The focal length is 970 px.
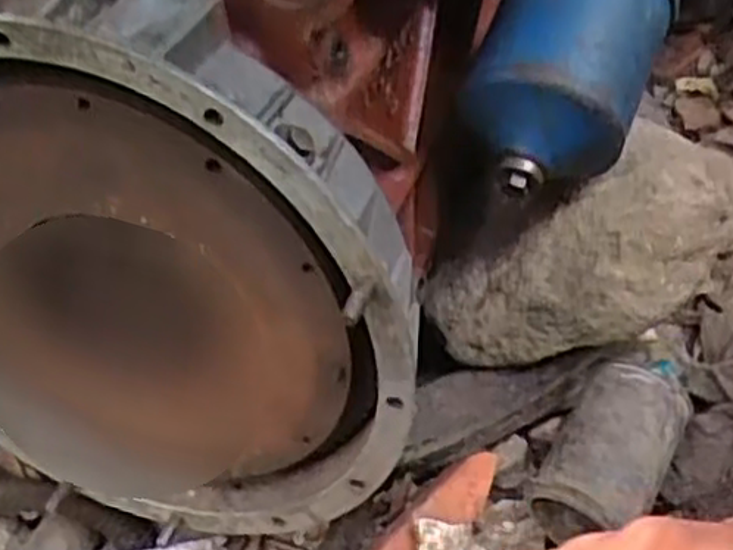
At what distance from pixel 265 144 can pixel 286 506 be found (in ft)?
0.868

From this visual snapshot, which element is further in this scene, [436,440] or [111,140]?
[436,440]

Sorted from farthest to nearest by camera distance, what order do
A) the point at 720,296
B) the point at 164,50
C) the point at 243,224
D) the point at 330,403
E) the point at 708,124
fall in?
the point at 708,124
the point at 720,296
the point at 330,403
the point at 243,224
the point at 164,50

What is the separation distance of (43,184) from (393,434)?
0.225 metres

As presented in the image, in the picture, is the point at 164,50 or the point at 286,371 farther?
the point at 286,371

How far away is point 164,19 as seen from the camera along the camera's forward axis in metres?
0.439

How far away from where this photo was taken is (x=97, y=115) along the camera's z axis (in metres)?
0.466

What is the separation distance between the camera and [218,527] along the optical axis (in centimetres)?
63.4

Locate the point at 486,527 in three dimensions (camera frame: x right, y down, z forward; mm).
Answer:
(82, 172, 651)

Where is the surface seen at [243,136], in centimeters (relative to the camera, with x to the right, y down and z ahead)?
(-5.4, -6.2, 43.4)

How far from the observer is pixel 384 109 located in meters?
0.591

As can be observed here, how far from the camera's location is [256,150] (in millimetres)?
435

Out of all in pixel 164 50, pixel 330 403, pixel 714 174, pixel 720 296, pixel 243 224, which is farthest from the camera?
pixel 720 296

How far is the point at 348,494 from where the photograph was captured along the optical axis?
1.858ft

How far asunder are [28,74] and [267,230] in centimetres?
13.3

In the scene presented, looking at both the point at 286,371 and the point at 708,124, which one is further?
the point at 708,124

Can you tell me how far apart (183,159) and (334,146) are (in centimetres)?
7.3

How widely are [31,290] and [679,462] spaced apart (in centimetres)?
43.3

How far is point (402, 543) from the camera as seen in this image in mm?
631

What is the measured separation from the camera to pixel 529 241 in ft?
2.149

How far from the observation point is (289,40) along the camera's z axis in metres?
0.501

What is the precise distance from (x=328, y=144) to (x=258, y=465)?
0.764 feet

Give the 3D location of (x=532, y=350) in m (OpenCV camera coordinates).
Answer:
(0.112, 0.051, 0.650)
